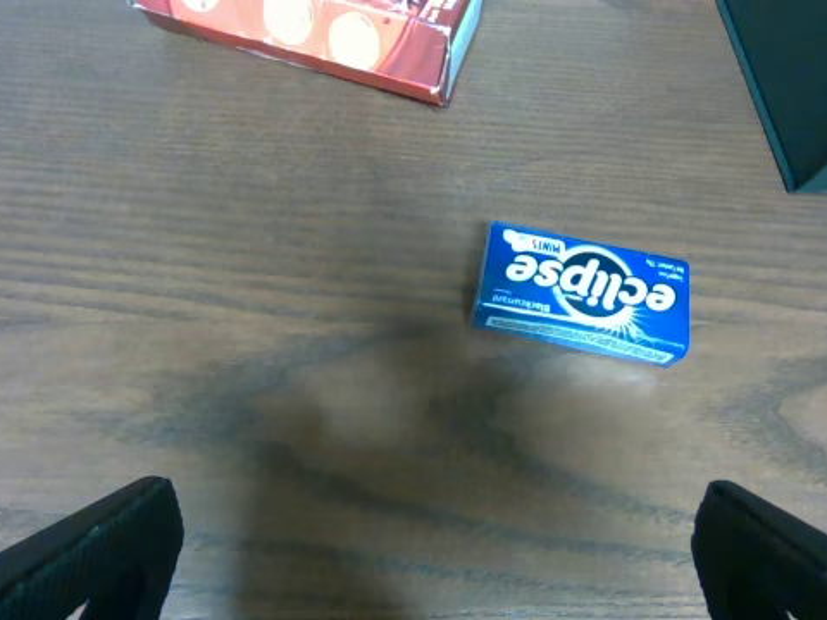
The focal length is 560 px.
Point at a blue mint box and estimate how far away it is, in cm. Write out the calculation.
Position in the image: (588, 295)
Endpoints: (483, 273), (687, 316)
Size in pixels = sqrt((687 - 483)^2 + (316 - 273)^2) = 208 px
Actual size ≈ 7.4 cm
Depth = focal length * actual size / size in pixels = 560 * 7.4 / 208 = 19.9 cm
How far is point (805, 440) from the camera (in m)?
0.207
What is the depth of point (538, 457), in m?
0.197
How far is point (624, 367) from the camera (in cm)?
21.3
